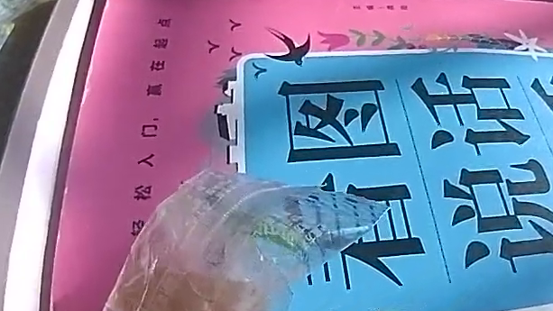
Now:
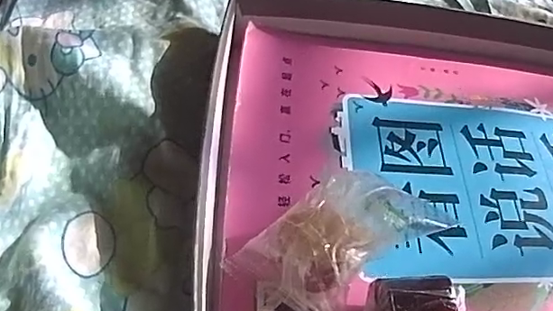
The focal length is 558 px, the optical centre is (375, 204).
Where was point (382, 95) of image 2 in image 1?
[296, 49]
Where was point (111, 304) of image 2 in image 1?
out of view
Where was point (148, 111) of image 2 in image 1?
out of view
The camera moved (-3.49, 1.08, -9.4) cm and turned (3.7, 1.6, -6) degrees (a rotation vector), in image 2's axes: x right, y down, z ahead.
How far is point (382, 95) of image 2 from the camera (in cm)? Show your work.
In image 1: (296, 49)
Lens distortion: too large to triangulate
Estimated depth: about 30.7 cm
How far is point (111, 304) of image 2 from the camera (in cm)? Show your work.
In image 1: out of view, so can't triangulate
Estimated depth: about 19.5 cm
